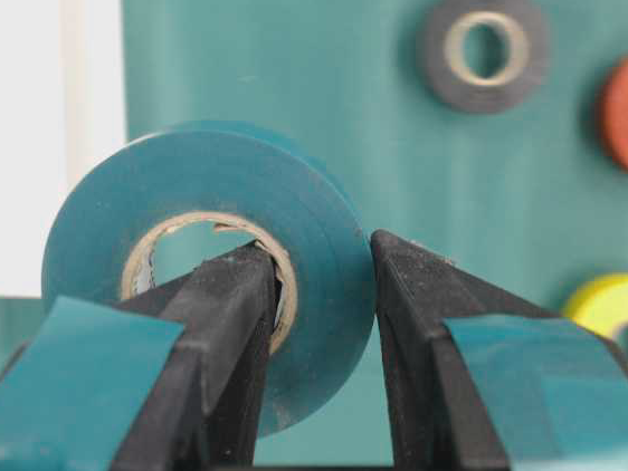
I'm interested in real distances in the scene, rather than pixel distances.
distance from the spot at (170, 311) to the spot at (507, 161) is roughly 313mm
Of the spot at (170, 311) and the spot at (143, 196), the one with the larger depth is the spot at (143, 196).
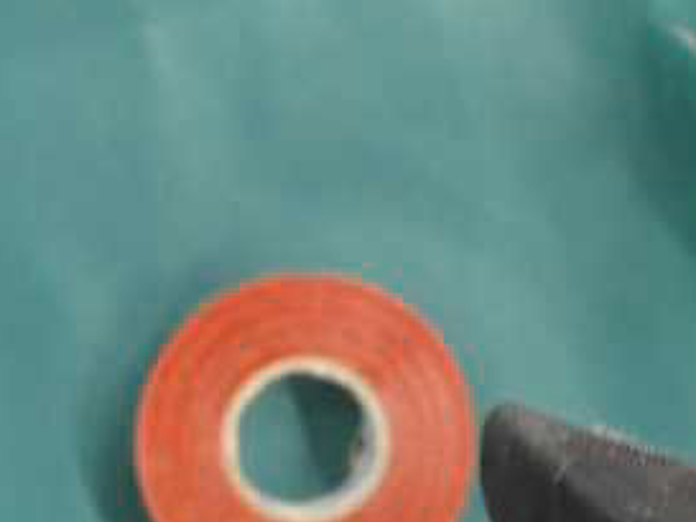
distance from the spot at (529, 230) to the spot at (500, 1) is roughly 53mm
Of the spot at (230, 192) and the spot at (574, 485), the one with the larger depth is the spot at (230, 192).
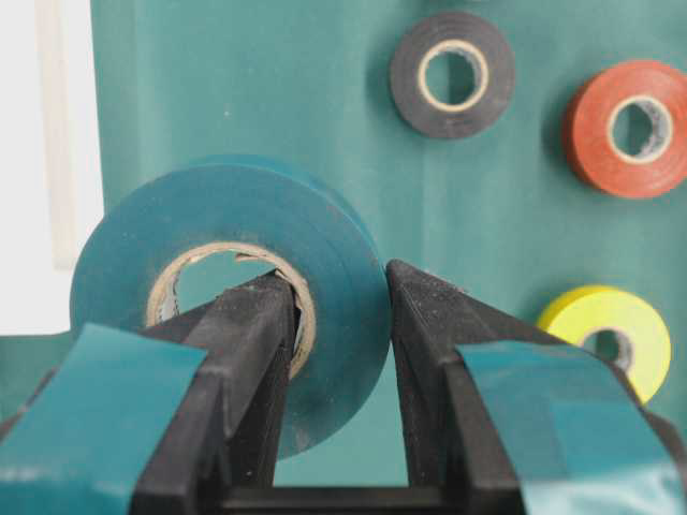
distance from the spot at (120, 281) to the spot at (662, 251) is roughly 346mm
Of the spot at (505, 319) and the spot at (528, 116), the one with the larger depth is the spot at (528, 116).
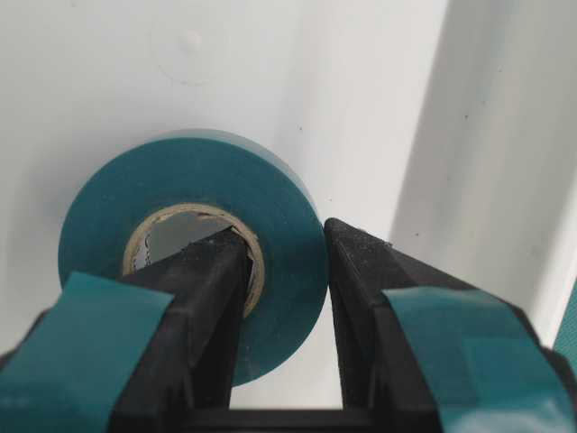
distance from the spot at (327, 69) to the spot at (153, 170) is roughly 67mm
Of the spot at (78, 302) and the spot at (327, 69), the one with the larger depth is the spot at (327, 69).
